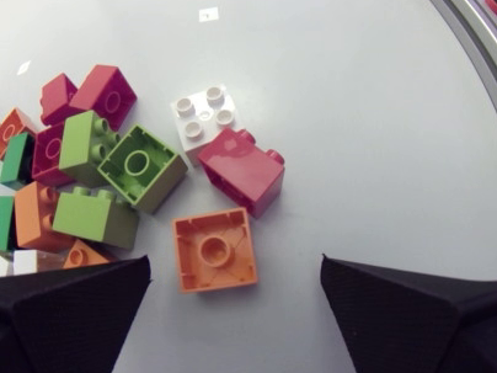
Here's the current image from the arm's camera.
the orange plastic brick at 214,251 depth value:
116 millimetres
width (the orange plastic brick at 214,251):
32 millimetres
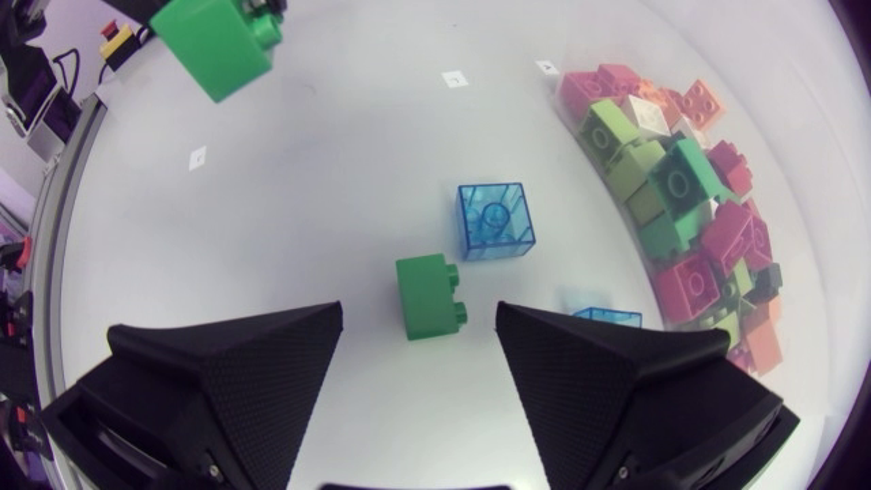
the green brick at 433,315 depth value:
111 millimetres
width (the green brick at 433,315):
19 millimetres
